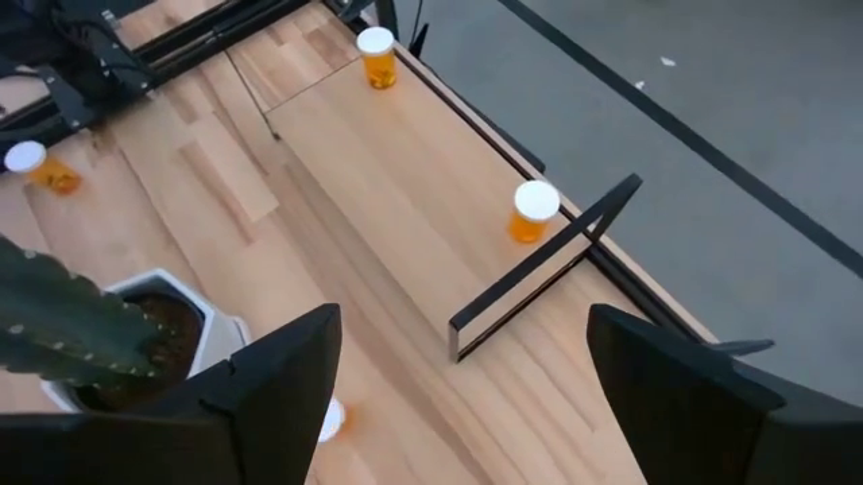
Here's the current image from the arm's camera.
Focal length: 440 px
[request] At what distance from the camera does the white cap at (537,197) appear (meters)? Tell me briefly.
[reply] The white cap at (537,197) lies at roughly 0.438 m from the camera.
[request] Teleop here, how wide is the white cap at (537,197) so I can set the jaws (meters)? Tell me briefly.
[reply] Edge to edge, the white cap at (537,197) spans 0.045 m.
